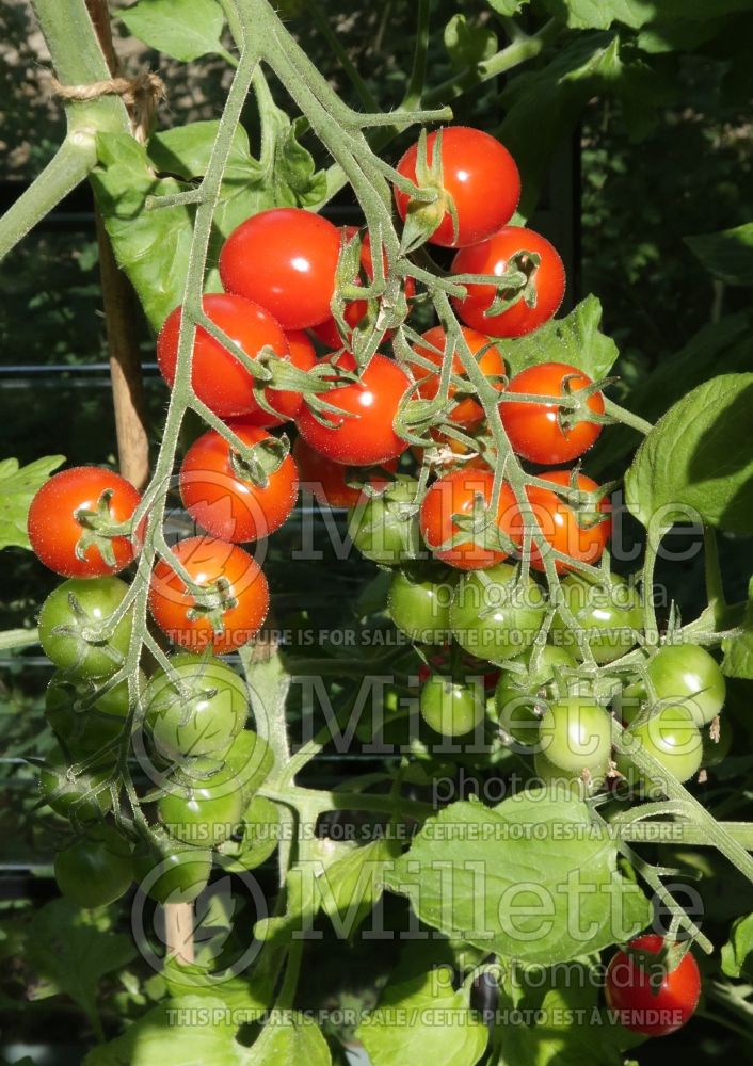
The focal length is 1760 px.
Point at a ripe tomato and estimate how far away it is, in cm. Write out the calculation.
Location: (223, 365)
Edge pixels: (172, 311), (294, 413)
Size in pixels = √((294 - 172)² + (413 - 311)²) = 159 px
Physical size ≈ 3.3 cm
Depth = focal length · physical size / size in pixels = 1760 · 3.3 / 159 = 36.5 cm
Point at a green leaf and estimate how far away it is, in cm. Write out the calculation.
Location: (522, 879)
Edge pixels: (400, 858), (647, 901)
Size in pixels = √((647 - 400)² + (901 - 858)²) = 251 px
Physical size ≈ 5.4 cm
Depth = focal length · physical size / size in pixels = 1760 · 5.4 / 251 = 37.9 cm
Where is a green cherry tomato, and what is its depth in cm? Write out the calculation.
Location: (195, 707)
Edge pixels: (158, 750), (229, 666)
Size in pixels = √((229 - 158)² + (750 - 666)²) = 110 px
Physical size ≈ 2.4 cm
Depth = focal length · physical size / size in pixels = 1760 · 2.4 / 110 = 38.4 cm
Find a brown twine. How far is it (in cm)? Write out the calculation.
Location: (127, 92)
Edge pixels: (52, 84), (162, 99)
Size in pixels = √((162 - 52)² + (99 - 84)²) = 111 px
Physical size ≈ 2.6 cm
Depth = focal length · physical size / size in pixels = 1760 · 2.6 / 111 = 41.2 cm
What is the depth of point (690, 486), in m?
0.404
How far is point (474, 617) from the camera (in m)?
0.384
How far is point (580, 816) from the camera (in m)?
0.388
